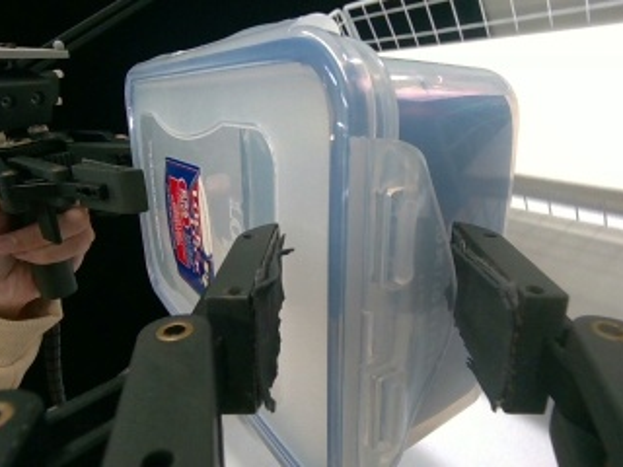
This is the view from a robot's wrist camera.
I'd like the distance from the camera to the spot at pixel (259, 213). Answer: 13.0 cm
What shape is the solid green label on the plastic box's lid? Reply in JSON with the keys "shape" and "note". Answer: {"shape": "roughly rectangular", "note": "The label is not solid green; it is mainly blue and red with some white."}
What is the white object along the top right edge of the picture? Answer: A white wire grid or rack
Can you tell me whether the container at (306, 146) or the spot at pixel (22, 59) is closer to the camera? Answer: The container at (306, 146)
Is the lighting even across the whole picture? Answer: No, the upper right is very bright and washed out while the upper left is almost black.
